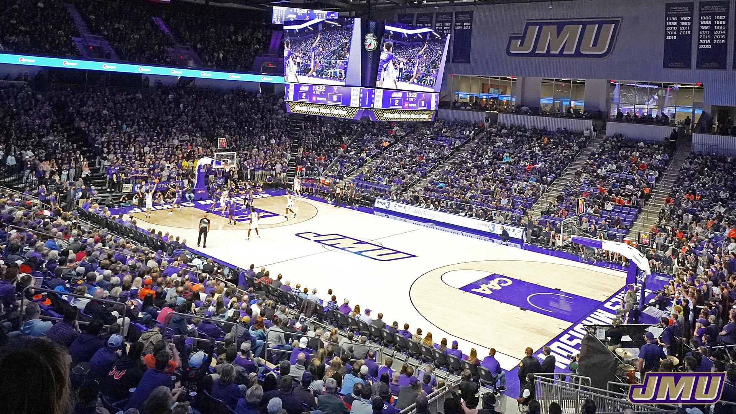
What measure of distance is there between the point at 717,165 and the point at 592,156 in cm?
610

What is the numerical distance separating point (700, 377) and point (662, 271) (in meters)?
17.5

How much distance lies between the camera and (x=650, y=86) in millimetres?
36625

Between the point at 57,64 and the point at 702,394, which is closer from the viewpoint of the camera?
the point at 702,394

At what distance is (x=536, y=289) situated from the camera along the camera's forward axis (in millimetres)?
21312

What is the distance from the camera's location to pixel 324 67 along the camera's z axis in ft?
89.8

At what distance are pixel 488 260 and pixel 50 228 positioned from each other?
637 inches

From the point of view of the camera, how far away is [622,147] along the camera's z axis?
33438 mm

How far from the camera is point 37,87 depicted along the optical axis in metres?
35.2

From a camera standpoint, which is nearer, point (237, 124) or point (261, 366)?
point (261, 366)

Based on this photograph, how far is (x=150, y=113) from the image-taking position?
38125 mm

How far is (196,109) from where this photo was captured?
134 feet

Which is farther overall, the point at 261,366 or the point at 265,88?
the point at 265,88

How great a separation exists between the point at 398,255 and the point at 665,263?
10.4 m

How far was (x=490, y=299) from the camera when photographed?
20156mm

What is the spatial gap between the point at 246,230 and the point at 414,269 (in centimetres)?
887

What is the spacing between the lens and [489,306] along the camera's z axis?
19.5 m

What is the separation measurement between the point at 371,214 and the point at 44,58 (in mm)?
19242

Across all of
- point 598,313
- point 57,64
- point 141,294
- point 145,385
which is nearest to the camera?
point 145,385

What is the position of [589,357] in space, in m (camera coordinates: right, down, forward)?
(4.00, 2.72, 10.88)

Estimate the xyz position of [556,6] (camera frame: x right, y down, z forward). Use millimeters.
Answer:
(11904, -12681, 38062)

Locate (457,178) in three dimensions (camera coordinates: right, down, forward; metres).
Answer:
(5.11, -1.60, 34.16)

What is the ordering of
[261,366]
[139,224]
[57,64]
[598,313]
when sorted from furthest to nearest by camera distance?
[57,64]
[139,224]
[598,313]
[261,366]
